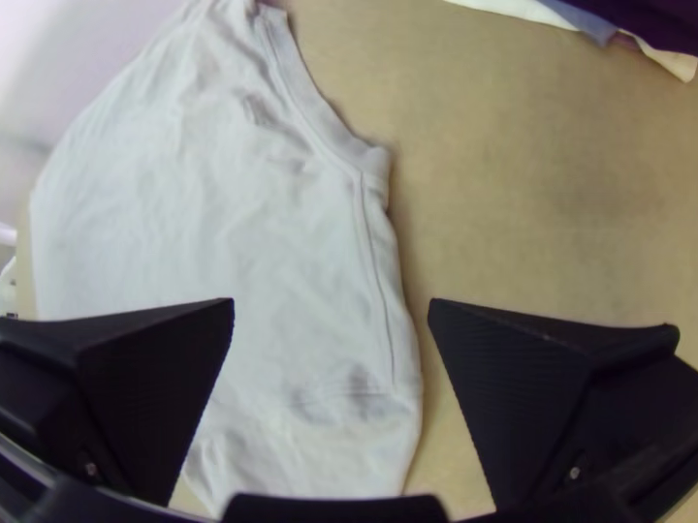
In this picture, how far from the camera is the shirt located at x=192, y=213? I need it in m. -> 0.257
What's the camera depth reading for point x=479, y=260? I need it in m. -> 0.180
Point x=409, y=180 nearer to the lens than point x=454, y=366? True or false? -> false
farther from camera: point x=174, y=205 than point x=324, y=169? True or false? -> true
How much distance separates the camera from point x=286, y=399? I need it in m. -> 0.217
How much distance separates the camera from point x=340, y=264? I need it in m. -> 0.209
